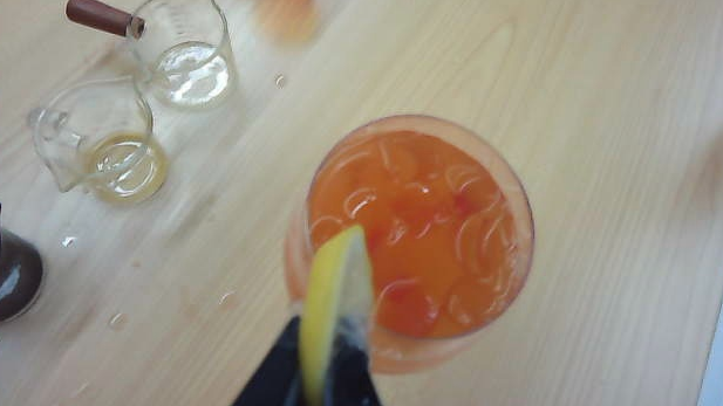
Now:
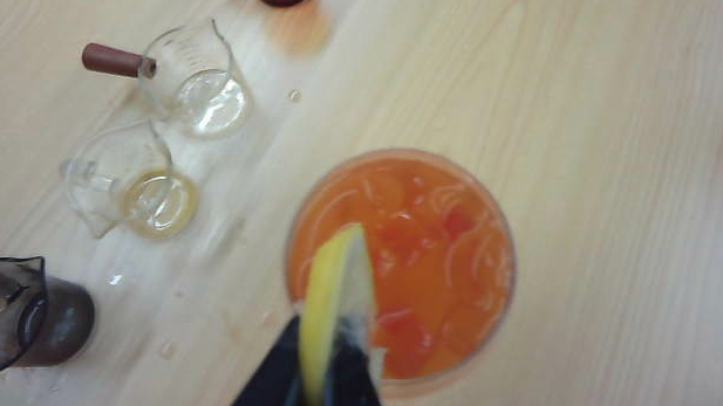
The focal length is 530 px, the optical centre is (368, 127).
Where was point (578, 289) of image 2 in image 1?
[537, 303]
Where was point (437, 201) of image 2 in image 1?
[451, 178]
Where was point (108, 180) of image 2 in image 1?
[76, 136]
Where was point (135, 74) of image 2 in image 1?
[122, 31]
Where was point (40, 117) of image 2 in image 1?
[8, 64]
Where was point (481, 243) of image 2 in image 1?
[491, 223]
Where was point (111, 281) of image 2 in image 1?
[64, 242]
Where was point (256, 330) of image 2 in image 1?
[213, 310]
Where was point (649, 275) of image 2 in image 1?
[604, 297]
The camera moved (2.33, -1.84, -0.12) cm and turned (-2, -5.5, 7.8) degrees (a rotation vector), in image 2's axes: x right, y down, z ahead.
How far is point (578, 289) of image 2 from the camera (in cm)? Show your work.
Match in image 1: (537, 303)
Lens distortion: small
Corrected for the turn = (537, 303) rotated by (2, 5.5, -7.8) degrees = (615, 260)
Parallax in x = 615 − 578 = 37 px
Pixels from centre = 615 − 368 = 247 px
Depth = (focal length × move right − pixels from centre × move ahead) ÷ parallax = (530 × 2.33 − 247 × (-0.12)) ÷ 37 = (1234.9 − (-29.64)) ÷ 37 = 1264.54 ÷ 37 = 34.2 cm
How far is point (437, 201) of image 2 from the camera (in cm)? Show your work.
Match in image 1: (451, 178)
Lens distortion: small
Corrected for the turn = (451, 178) rotated by (2, 5.5, -7.8) degrees = (509, 145)
Parallax in x = 509 − 437 = 72 px
Pixels from centre = 509 − 368 = 141 px
Depth = (focal length × move right − pixels from centre × move ahead) ÷ parallax = (530 × 2.33 − 141 × (-0.12)) ÷ 72 = (1234.9 − (-16.92)) ÷ 72 = 1251.82 ÷ 72 = 17.4 cm
